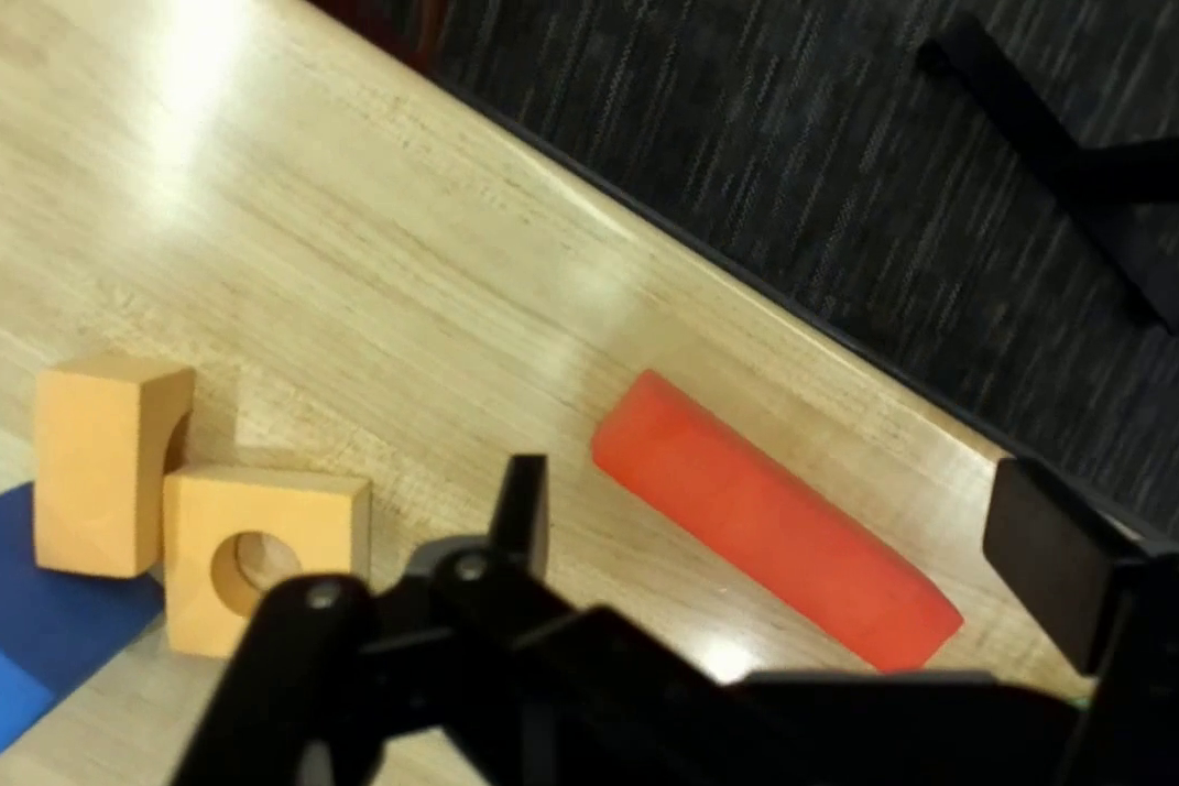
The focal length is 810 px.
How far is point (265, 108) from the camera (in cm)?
31.4
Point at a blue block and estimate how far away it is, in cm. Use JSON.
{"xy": [17, 617], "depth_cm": 28.3}
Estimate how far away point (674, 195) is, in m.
1.340
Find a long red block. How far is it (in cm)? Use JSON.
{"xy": [775, 527], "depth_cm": 30.0}
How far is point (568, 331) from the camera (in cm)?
32.5
